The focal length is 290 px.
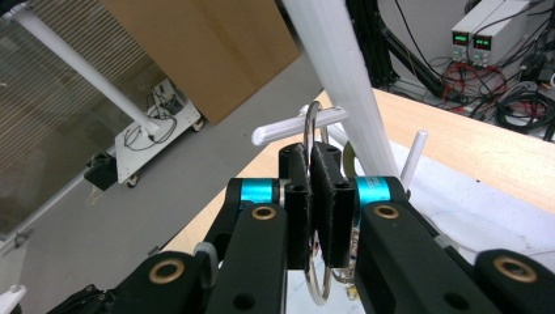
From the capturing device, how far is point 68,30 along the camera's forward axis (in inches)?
67.97

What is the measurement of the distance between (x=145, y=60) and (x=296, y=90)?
1.16 m

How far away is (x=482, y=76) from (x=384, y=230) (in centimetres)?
132.9

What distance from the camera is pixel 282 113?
161.5cm

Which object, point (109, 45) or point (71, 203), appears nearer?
point (109, 45)

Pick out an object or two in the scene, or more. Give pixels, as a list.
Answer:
- metal key ring (313, 131)

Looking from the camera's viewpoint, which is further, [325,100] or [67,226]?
[67,226]

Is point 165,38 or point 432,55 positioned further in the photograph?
point 165,38

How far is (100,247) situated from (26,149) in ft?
3.43

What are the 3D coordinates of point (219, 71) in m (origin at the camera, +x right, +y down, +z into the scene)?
(-0.343, -0.504, 1.678)

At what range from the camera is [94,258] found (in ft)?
5.32

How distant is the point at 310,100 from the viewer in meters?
1.57

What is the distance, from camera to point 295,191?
0.08 m

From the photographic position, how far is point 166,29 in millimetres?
1428

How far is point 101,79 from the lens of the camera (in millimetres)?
1741

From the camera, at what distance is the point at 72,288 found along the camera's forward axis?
5.107 ft

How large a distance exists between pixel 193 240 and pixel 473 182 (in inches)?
14.42

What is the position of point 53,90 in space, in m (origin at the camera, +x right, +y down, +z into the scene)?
(-1.559, -0.457, 1.961)
